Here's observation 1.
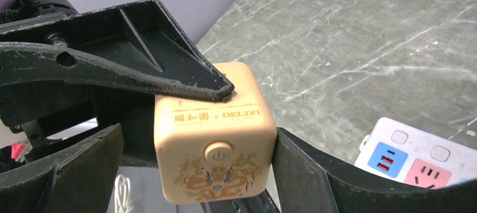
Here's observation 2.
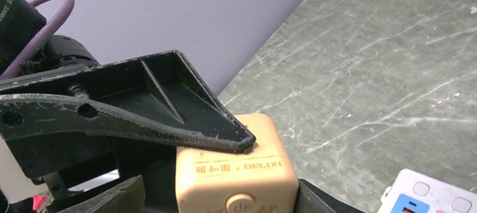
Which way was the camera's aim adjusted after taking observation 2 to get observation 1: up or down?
Down
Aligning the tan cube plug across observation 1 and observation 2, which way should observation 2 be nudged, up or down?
Up
